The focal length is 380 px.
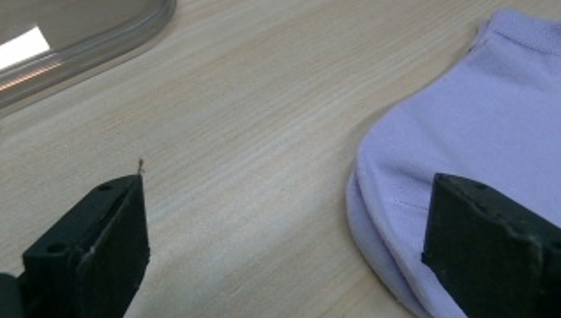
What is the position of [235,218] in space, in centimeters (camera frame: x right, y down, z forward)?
(-1.6, 2.1, 13.4)

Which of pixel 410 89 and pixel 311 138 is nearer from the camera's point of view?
pixel 311 138

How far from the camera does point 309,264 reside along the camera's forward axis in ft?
0.427

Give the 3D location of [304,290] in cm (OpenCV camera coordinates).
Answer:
(0.8, 4.3, 12.5)

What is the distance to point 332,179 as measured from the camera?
14.9 cm

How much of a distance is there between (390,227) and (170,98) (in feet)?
0.326

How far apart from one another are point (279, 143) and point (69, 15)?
110mm

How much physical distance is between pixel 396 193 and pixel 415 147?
25 millimetres

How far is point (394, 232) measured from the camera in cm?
14.2

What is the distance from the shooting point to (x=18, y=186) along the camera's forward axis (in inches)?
4.88

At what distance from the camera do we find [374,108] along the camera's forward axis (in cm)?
17.2

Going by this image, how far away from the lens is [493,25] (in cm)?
21.8

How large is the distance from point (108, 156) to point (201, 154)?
3.4 cm

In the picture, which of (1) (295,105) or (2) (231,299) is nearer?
(2) (231,299)

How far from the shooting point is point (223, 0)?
0.189 metres

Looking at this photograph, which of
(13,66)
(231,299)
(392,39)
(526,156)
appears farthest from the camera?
(392,39)

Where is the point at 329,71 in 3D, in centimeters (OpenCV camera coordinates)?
(2.2, -4.0, 17.8)

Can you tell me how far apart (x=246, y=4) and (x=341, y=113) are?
7.6cm

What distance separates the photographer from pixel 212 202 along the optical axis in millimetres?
135

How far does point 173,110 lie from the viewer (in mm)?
151

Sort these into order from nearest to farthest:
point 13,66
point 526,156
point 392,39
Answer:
point 13,66
point 526,156
point 392,39

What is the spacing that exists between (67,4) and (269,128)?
0.108 m

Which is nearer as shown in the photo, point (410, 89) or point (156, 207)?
point (156, 207)
